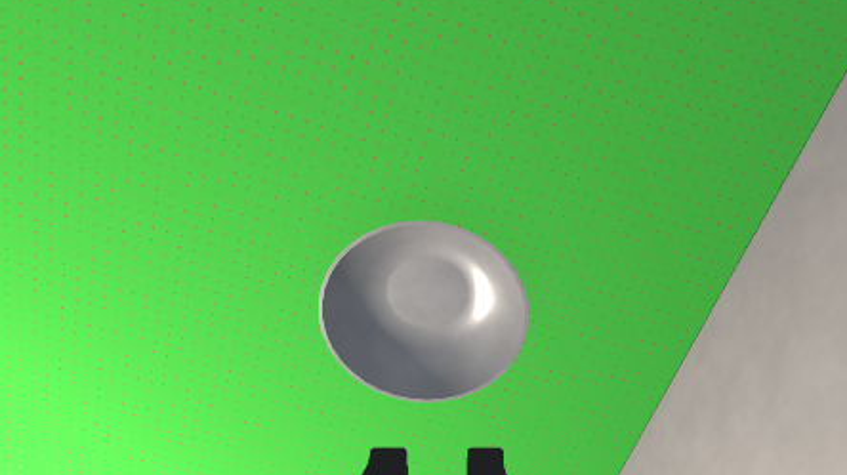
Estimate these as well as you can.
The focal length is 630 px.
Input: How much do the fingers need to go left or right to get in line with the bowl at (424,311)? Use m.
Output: 0.036 meters left
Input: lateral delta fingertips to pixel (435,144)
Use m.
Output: 0.022 meters left
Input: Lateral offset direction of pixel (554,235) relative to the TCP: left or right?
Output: Right
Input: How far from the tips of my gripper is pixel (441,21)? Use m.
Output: Approximately 0.340 meters
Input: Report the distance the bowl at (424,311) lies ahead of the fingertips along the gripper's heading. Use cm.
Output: Approximately 33.1 centimeters
